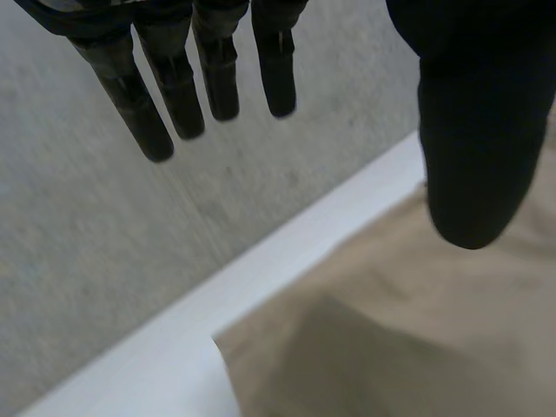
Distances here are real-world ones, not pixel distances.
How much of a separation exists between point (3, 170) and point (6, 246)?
0.359 feet

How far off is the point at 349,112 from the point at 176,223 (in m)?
0.454

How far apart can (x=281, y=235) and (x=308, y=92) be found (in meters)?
0.315

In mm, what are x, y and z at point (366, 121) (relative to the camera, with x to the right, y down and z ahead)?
(204, -211, 794)

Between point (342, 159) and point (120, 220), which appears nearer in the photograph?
point (120, 220)

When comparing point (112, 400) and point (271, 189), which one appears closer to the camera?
point (112, 400)

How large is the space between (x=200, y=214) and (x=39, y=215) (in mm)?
243

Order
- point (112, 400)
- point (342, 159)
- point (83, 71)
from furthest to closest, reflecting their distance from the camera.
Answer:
point (342, 159) > point (83, 71) > point (112, 400)

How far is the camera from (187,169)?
60.7cm

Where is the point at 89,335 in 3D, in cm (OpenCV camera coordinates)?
(-29.9, 19.6, 53.4)

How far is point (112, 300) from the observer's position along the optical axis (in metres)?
0.550

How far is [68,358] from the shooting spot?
521 mm

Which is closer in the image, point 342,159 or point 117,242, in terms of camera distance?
point 117,242

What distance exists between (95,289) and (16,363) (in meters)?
0.140

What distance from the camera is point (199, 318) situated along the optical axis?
0.495m

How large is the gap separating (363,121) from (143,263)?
0.562 metres

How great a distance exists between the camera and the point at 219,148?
2.079ft

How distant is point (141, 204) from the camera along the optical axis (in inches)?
22.49

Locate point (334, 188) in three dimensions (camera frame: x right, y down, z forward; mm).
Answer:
(121, -51, 747)

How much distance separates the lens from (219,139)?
24.96 inches

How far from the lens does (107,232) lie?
1.797 feet

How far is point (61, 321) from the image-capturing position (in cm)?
51.7

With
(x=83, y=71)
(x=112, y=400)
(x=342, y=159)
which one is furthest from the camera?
(x=342, y=159)
